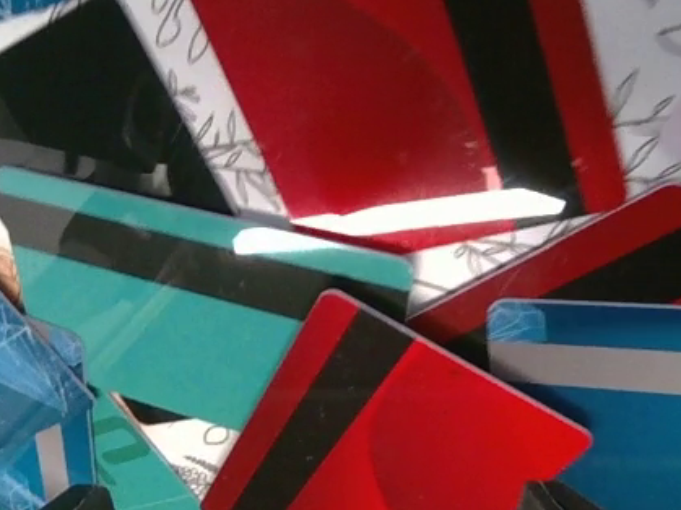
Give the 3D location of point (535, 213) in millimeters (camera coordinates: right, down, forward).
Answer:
(30, -6, 109)

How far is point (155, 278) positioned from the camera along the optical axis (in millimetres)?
138

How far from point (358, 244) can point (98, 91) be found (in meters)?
0.053

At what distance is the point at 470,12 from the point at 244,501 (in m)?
0.121

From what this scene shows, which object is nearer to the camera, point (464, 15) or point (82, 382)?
point (464, 15)

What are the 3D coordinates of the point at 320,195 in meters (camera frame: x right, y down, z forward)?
(-0.004, -0.010, 0.119)

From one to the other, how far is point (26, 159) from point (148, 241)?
0.029 metres

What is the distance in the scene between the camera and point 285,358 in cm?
13.5

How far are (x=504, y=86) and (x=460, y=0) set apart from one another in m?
0.013

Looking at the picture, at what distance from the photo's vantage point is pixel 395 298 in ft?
0.405

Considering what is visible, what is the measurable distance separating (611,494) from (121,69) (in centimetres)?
11.7

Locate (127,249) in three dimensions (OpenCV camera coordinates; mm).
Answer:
(-42, -1, 136)

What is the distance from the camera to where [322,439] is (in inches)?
5.66

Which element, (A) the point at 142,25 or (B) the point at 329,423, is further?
(B) the point at 329,423

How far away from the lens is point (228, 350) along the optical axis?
0.141 meters

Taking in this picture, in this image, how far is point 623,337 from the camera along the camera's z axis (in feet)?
0.375

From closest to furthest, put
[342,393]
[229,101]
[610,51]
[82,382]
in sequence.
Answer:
[610,51]
[229,101]
[342,393]
[82,382]

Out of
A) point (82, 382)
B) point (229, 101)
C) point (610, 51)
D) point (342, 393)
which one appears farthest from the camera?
point (82, 382)

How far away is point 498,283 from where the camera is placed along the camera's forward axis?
0.117 metres

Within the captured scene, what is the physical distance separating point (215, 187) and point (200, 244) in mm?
12

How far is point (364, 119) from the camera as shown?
0.359 ft

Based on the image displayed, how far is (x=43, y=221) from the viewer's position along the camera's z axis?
14.0cm

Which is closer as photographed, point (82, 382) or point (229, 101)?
point (229, 101)
